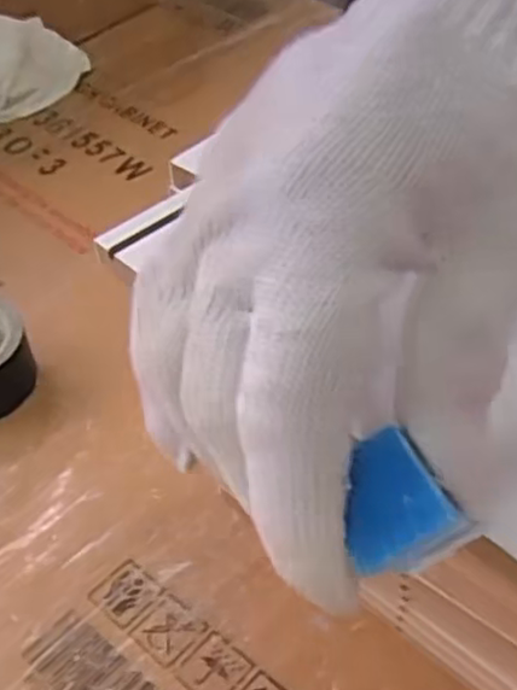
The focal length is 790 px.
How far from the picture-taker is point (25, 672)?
0.458 m

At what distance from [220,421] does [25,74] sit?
80.0 centimetres

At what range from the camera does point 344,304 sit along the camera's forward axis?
152 mm

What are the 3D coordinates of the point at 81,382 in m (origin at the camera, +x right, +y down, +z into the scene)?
(-0.137, 0.032, 0.619)

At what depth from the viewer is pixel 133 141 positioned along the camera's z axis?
33.46 inches

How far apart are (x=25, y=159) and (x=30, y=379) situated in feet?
1.011

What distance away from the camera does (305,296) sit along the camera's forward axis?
151mm

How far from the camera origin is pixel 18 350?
603 mm

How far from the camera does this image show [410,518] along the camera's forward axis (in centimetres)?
15.8

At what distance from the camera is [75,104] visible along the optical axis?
880 millimetres

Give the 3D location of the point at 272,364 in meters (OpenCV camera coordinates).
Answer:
(0.003, 0.005, 0.154)

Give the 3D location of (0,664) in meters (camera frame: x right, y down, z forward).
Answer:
(-0.156, 0.194, 0.464)

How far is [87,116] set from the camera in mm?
869

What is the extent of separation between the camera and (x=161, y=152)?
84.2 centimetres
